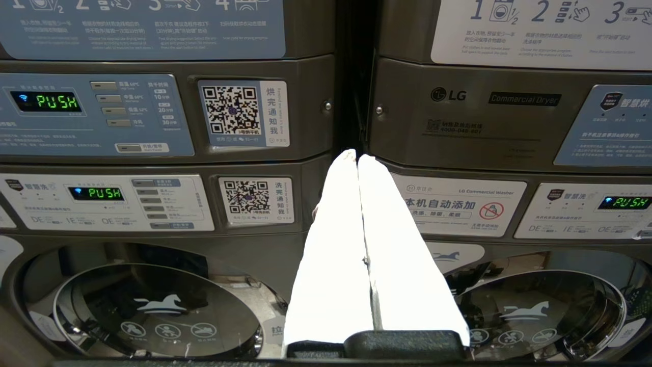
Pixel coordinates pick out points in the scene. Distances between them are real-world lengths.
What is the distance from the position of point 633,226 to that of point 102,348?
1081 millimetres

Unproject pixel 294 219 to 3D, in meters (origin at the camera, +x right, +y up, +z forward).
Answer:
(-0.050, -0.051, 0.518)

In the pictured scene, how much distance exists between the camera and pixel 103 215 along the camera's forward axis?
49.9 cm

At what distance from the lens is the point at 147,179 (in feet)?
1.495

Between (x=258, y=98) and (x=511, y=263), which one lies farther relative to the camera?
(x=511, y=263)

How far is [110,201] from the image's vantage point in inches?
18.94

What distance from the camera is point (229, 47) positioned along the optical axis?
1.163 feet

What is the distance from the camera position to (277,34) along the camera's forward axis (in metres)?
0.350

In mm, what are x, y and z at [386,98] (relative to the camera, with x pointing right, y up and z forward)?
(72, 106, 408)

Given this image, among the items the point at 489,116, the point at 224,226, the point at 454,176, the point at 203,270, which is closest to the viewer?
the point at 489,116

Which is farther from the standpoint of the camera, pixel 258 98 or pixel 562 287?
pixel 562 287

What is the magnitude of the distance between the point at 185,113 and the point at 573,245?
23.64 inches

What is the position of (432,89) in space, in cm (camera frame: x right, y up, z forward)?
(11.8, 10.9, 37.9)

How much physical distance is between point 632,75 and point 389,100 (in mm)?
256

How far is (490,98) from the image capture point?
0.380 m

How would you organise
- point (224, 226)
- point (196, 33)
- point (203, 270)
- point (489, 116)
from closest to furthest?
1. point (196, 33)
2. point (489, 116)
3. point (224, 226)
4. point (203, 270)

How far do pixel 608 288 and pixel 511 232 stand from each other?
29.9 centimetres

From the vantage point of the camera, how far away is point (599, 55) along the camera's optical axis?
0.347m

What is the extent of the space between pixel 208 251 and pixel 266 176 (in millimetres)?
186

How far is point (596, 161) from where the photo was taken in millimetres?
428

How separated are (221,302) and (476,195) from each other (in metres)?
0.509

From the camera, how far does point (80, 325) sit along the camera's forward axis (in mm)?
738

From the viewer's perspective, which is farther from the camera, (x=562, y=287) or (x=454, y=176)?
(x=562, y=287)
